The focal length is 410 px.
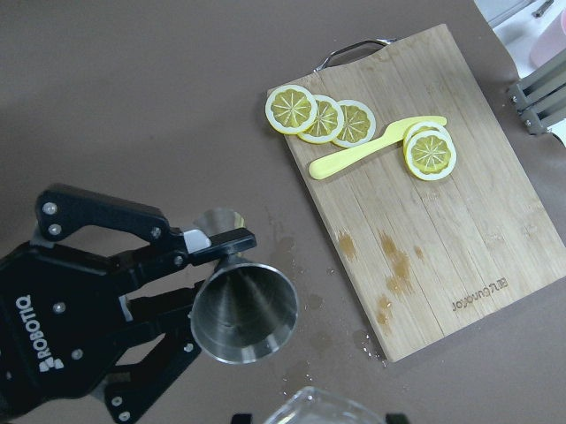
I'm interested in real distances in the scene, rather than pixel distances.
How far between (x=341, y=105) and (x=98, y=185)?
28.6 centimetres

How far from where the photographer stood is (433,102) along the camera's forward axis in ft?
1.57

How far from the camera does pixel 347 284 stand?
1.488 feet

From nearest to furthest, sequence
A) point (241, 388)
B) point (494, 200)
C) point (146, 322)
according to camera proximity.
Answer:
point (146, 322), point (241, 388), point (494, 200)

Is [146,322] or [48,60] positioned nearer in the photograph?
[146,322]

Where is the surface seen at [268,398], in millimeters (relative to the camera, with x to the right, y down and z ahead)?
(-16, 197, 427)

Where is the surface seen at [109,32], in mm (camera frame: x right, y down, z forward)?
(-207, -211, 483)

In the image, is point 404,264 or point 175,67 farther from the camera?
point 175,67

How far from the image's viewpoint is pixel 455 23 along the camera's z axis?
20.33 inches

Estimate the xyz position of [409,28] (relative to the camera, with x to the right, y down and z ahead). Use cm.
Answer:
(15.6, -22.8, 51.1)

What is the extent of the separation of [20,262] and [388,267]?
348mm

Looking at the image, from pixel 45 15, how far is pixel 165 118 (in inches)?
7.59

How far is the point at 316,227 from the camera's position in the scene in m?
0.46

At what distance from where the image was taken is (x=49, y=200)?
7.21 inches

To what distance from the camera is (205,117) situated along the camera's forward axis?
473 millimetres

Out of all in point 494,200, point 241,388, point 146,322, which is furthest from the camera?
point 494,200

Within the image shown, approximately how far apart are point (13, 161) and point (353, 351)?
0.43m

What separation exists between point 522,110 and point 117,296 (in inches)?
19.52

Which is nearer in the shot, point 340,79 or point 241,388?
point 241,388

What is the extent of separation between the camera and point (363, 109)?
0.47 metres

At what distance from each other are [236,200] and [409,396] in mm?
284

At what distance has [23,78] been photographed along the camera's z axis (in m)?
0.47

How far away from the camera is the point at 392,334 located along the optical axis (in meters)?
0.43
